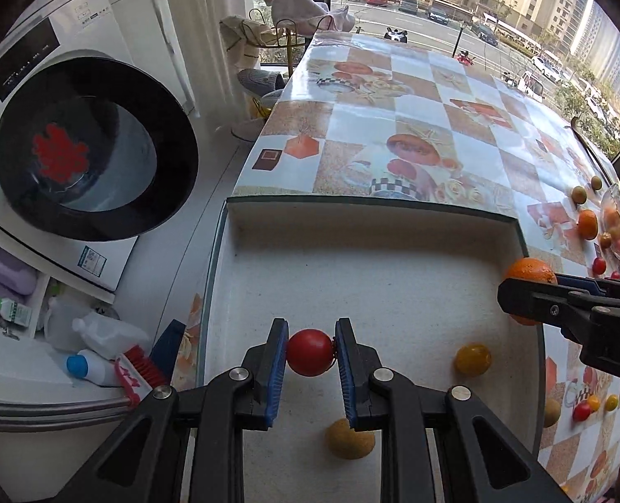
Input: Which is closer to the camera if you compare the surface at (x=105, y=195) and the surface at (x=522, y=254)?
Output: surface at (x=522, y=254)
Input: Depth comparison between the surface at (x=209, y=199) and the surface at (x=464, y=259): which is farther?
Output: surface at (x=209, y=199)
Input: The surface at (x=474, y=276) and the surface at (x=167, y=175): distance (centimeters)? Leave out the unit.
Output: 51.2
